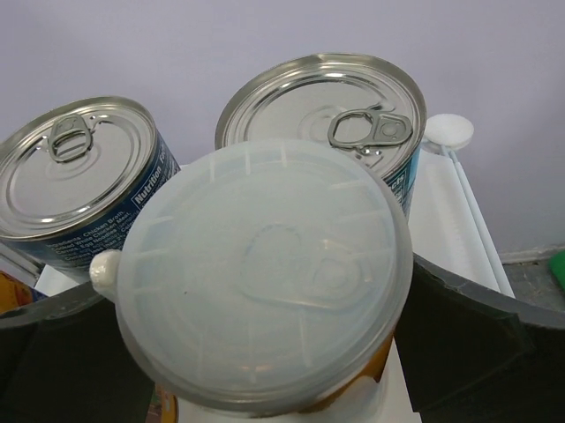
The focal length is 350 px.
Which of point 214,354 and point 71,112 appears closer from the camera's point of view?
point 214,354

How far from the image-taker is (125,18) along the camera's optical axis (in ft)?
0.925

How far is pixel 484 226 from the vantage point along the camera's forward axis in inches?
8.33

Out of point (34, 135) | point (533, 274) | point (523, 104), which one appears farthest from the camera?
point (533, 274)

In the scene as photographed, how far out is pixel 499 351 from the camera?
0.065m

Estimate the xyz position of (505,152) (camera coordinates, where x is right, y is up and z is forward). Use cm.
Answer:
(23.1, 6.3, 35.3)

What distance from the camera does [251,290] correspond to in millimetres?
76

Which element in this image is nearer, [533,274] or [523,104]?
[523,104]

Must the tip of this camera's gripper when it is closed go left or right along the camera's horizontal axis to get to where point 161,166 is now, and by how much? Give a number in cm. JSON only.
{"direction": "left", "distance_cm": 5.4}

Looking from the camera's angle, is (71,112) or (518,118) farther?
(518,118)

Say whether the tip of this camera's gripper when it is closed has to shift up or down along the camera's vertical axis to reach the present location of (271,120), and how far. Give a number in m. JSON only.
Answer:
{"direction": "up", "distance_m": 0.058}

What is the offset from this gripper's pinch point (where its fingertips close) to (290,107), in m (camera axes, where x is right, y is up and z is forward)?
(0.006, 0.065, 0.006)

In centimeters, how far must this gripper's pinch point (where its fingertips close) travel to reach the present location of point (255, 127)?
5.6

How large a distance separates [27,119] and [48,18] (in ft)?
0.454

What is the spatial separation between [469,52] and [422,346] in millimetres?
270

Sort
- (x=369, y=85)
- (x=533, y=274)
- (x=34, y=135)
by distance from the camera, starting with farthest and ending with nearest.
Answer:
1. (x=533, y=274)
2. (x=34, y=135)
3. (x=369, y=85)

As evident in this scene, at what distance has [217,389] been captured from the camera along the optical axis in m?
0.066

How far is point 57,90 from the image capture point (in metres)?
0.344

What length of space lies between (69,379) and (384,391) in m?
0.147

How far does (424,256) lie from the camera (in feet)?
0.686

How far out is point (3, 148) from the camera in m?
0.170

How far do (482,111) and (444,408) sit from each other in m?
0.306

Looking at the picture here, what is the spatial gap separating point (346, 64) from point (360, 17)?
0.140 meters

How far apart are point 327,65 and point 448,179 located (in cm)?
12.9

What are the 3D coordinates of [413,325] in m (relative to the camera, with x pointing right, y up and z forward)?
(0.042, -0.036, 0.109)

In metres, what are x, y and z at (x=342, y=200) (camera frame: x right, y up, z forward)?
(0.015, 0.003, 0.087)

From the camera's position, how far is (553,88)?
0.975 feet
